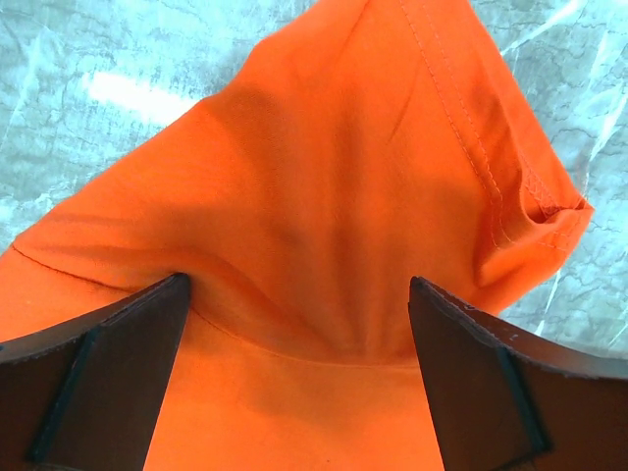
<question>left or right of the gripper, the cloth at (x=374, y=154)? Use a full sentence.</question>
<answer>In the photo, the cloth at (x=374, y=154) is found to the right of the gripper.</answer>
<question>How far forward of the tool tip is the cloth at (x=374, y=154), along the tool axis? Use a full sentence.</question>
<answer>The axial distance from the jaws to the cloth at (x=374, y=154) is 3.6 centimeters.</answer>
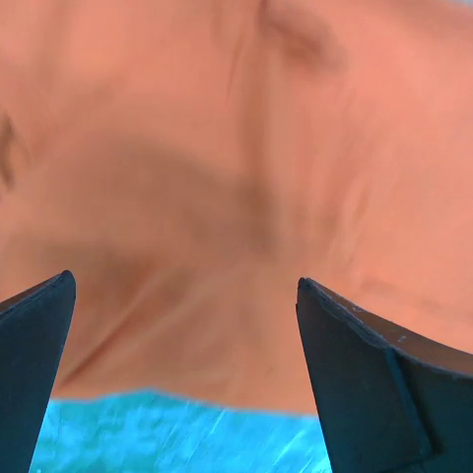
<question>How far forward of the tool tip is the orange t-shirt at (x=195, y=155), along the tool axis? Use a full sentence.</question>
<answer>The axial distance from the jaws to the orange t-shirt at (x=195, y=155) is 9.0 centimeters.</answer>
